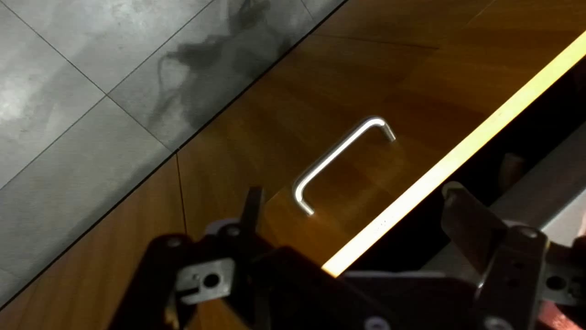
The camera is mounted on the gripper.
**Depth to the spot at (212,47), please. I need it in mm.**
Looks like 953 millimetres.

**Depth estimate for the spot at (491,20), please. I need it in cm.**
I'd say 32.6 centimetres.

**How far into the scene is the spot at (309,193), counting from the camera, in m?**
It's about 0.306 metres away.

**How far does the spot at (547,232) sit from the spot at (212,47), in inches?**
~35.8 inches

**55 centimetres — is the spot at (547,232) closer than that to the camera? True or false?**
true

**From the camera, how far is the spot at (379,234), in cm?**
Estimated at 24.6 centimetres.

